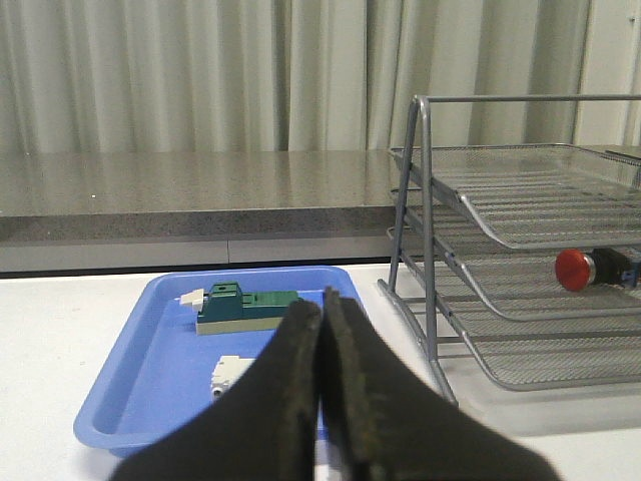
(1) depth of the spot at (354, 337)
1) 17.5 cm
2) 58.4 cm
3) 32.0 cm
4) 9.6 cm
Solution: 4) 9.6 cm
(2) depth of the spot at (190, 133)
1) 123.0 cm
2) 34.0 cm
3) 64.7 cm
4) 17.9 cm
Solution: 1) 123.0 cm
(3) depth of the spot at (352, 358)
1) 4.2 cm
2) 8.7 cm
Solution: 2) 8.7 cm
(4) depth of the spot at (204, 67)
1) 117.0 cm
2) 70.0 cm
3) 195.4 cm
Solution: 1) 117.0 cm
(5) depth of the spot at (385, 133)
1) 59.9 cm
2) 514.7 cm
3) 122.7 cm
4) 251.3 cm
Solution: 3) 122.7 cm
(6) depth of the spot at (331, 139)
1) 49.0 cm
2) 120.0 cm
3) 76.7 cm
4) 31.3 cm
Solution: 2) 120.0 cm
